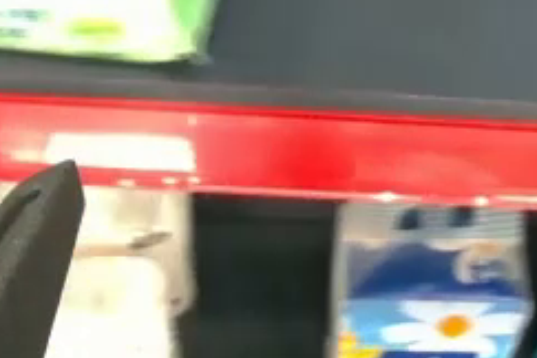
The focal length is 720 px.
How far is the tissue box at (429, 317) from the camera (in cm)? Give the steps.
Real size ≈ 14.0 cm
Opposite edges: (332, 313), (524, 321)
Size in pixels = sqrt((524 - 332)^2 + (321 - 313)^2) = 192 px
Distance = focal length * real size / size in pixels = 720 * 14.0 / 192 = 52.5 cm
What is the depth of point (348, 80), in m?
0.32
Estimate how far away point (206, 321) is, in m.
0.71
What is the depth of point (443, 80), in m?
0.33
